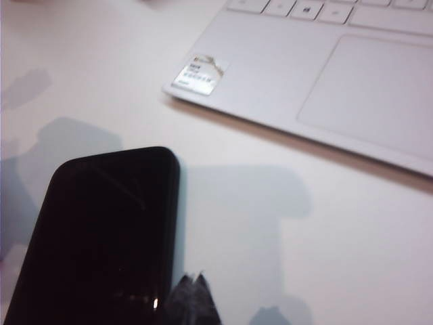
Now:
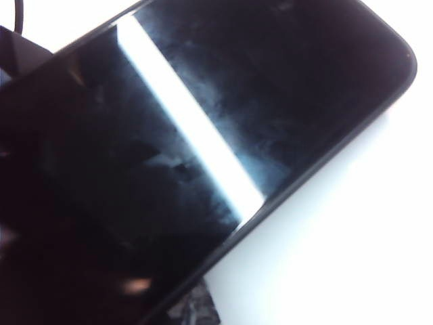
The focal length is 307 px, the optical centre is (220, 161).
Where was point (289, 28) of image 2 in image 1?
[151, 170]
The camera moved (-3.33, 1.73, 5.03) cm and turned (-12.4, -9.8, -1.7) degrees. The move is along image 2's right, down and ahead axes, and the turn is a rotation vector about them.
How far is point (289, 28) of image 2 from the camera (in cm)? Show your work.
Match in image 1: (151, 170)
Lens distortion: small
With the camera's turn undone = (151, 170) rotated by (12.4, 9.8, 1.7) degrees = (205, 102)
Shift in x = 205 - 289 = -84 px
Pixels from centre = 205 - 220 = -15 px
Depth = (focal length * move right - pixels from centre * move ahead) / shift = (307 * (-3.33) - (-15) * 5.03) / (-84) = (-1022.31 - (-75.45)) / (-84) = -946.86 / (-84) = 11.3 cm
